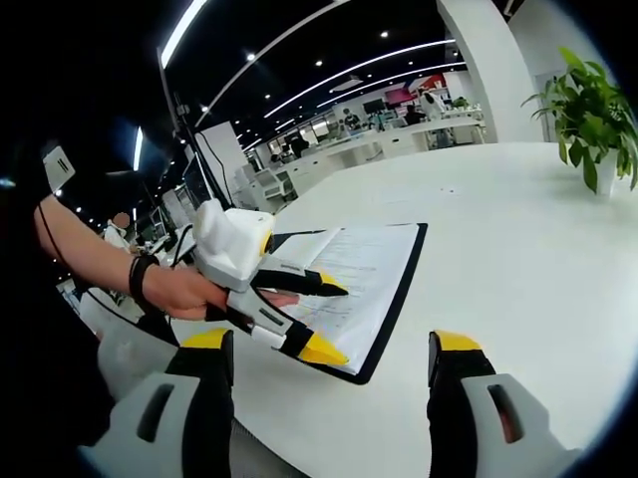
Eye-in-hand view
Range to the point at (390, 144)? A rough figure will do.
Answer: About 216 cm
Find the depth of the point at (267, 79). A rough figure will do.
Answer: About 339 cm
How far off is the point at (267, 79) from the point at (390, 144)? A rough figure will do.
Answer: About 339 cm
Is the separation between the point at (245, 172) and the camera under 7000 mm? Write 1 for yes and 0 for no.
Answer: 1
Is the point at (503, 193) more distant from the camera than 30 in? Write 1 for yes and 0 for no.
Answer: 0
